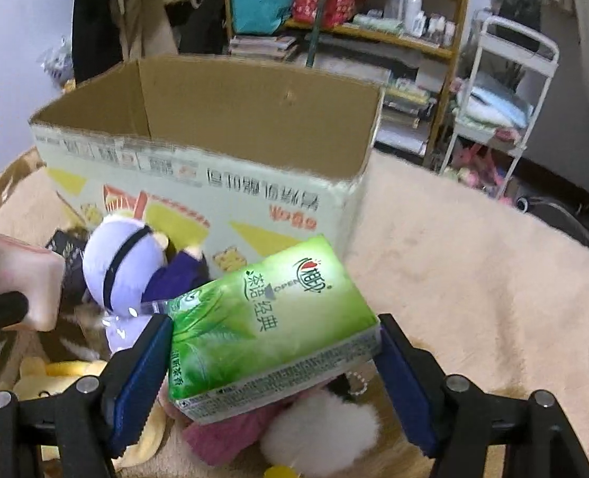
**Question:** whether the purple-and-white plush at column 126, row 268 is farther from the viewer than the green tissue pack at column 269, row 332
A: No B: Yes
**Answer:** B

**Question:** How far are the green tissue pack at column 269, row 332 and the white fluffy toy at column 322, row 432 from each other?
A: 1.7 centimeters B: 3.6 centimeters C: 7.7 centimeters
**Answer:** C

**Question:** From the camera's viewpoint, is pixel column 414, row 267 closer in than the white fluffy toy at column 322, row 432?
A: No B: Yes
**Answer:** A

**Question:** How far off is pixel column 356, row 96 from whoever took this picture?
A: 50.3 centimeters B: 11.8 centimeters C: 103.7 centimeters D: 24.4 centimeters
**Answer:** D

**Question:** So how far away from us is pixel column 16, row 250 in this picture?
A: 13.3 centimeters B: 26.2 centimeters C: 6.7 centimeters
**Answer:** A

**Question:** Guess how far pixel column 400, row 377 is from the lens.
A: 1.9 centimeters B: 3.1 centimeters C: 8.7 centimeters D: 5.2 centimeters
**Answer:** C

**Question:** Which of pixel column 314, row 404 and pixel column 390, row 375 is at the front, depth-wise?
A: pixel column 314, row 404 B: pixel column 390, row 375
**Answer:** B

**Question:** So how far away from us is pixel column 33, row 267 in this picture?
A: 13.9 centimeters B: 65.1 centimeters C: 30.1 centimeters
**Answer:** A

